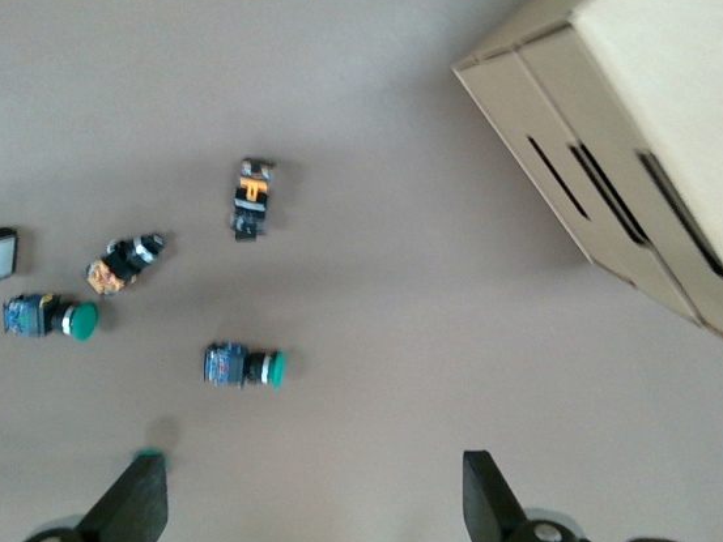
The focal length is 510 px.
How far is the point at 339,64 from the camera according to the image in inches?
18.01

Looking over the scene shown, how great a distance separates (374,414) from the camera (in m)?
0.566

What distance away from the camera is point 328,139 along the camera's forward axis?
0.476 m

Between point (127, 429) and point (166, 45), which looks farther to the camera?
point (127, 429)

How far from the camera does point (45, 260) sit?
0.496 metres

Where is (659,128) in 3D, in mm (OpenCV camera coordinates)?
(138, -66, 237)

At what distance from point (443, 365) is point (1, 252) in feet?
1.494

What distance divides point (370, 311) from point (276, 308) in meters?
0.098

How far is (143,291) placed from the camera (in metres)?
0.511

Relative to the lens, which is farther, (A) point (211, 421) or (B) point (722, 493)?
(B) point (722, 493)

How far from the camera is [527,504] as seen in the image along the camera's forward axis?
612 mm

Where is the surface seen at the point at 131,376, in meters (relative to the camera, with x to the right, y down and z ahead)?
(-0.249, 0.115, 0.538)

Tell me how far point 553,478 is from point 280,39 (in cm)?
56.6

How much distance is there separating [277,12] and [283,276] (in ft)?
0.799

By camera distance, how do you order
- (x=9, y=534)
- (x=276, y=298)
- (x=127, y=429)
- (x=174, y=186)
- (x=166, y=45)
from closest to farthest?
(x=166, y=45)
(x=174, y=186)
(x=276, y=298)
(x=127, y=429)
(x=9, y=534)

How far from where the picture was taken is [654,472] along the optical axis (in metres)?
0.606

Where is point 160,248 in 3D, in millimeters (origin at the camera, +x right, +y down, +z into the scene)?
(-195, -22, 485)

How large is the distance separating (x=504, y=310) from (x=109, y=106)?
43.5 cm

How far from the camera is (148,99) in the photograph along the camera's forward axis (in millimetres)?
458

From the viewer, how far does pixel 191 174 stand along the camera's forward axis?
47.9 centimetres

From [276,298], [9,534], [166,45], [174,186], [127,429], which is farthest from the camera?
[9,534]

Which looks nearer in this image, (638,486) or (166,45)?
(166,45)

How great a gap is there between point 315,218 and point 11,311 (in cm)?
31.0
